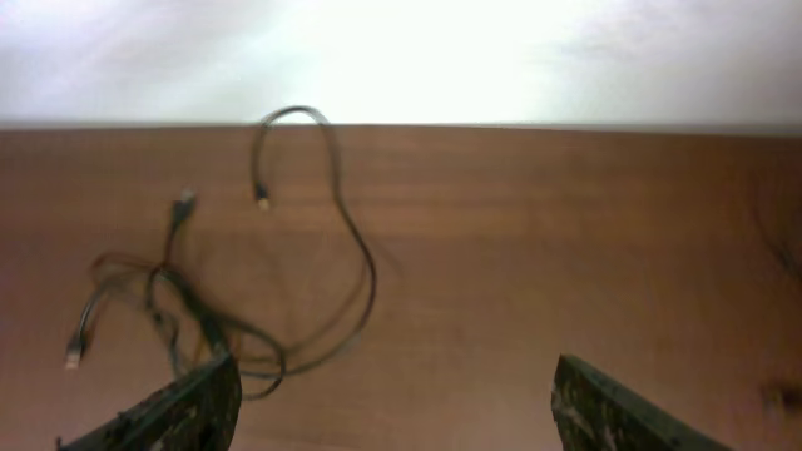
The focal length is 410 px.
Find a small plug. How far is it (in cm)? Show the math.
Position in the image: (77, 345)
Edge pixels: (71, 368), (80, 332)
Size in pixels = √((80 - 71)² + (368 - 332)²) = 37 px
Actual size ≈ 4.1 cm
Distance = focal length × actual size / size in pixels = 410 × 4.1 / 37 = 45.4 cm
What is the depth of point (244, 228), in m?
0.503
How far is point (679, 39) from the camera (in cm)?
37.7
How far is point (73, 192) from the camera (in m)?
0.534
